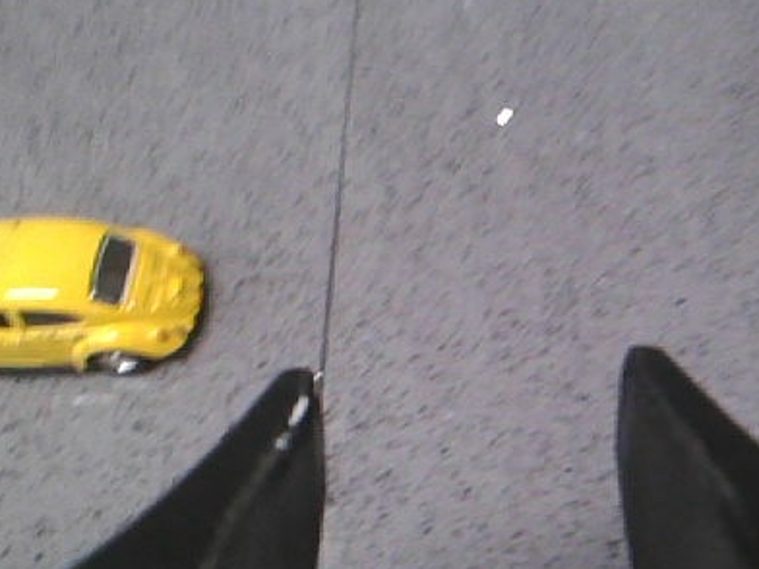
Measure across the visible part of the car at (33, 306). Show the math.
Real size ≈ 4.8 cm
Opposite edges: (32, 217), (34, 366)
Size in the image = √((34 - 32)² + (366 - 217)²) = 149 px
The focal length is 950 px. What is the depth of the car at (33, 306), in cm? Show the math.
Distance = focal length · real size / size in the image = 950 · 4.8 / 149 = 30.6 cm
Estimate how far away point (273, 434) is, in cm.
9.4
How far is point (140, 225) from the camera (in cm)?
35.6
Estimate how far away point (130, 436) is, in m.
0.304
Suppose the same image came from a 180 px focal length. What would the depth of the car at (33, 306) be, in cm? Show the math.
Distance = focal length · real size / size in the image = 180 · 4.8 / 149 = 5.8 cm
